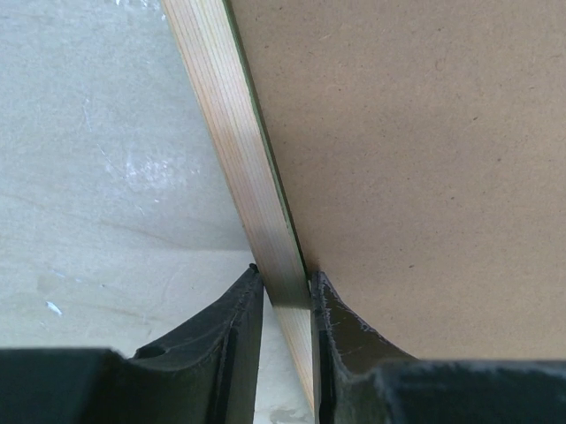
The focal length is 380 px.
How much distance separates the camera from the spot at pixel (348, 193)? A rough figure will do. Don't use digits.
one hundred thirty-nine millimetres

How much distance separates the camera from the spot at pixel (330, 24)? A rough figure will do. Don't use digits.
one hundred twelve millimetres

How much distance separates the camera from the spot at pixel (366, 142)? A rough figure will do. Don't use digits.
one hundred thirty millimetres

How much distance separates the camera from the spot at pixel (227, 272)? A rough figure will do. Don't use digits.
one hundred sixty-five millimetres

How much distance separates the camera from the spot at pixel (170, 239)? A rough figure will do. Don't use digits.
one hundred fifty-six millimetres

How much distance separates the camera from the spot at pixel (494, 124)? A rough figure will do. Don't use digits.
one hundred twenty-seven millimetres

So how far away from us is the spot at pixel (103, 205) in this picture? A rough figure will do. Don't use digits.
one hundred forty-eight millimetres

